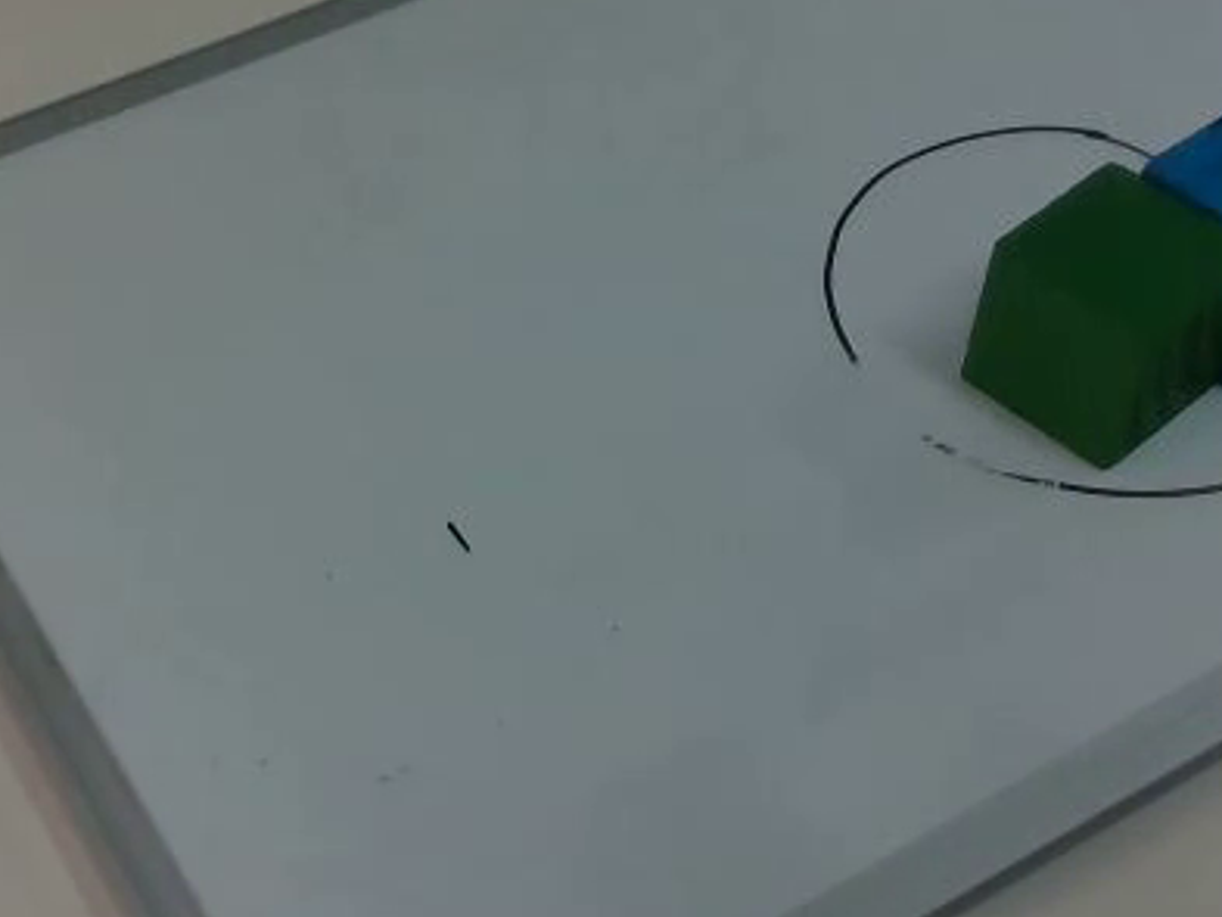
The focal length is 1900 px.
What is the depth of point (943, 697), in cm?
46.7
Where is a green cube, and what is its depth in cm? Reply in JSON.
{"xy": [1117, 293], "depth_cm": 48.4}
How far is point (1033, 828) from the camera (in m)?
0.443
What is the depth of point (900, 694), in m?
0.467
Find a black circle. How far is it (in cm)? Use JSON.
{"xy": [993, 135], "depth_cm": 60.3}
